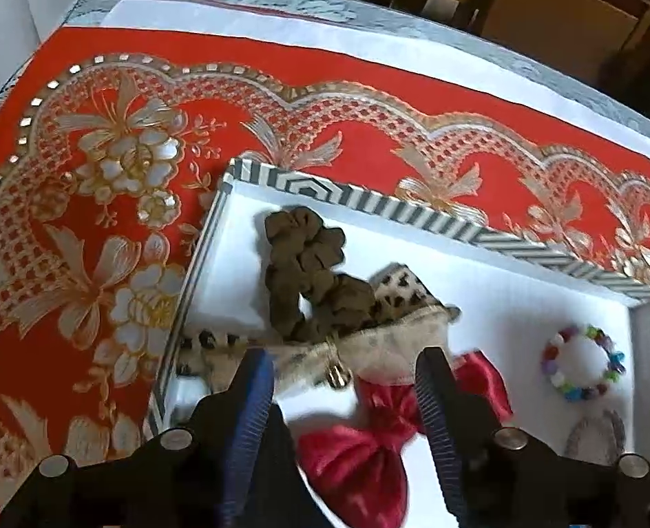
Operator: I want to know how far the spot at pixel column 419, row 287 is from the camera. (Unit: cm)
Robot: About 24.0 cm from the camera.
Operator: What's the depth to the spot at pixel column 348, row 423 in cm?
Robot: Estimated at 20.7 cm.
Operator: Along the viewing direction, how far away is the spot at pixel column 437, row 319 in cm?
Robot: It's 19.9 cm away.
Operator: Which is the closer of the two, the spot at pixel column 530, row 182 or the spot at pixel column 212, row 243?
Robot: The spot at pixel column 212, row 243 is closer to the camera.
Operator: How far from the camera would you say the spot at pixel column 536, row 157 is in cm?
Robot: 32.8 cm.
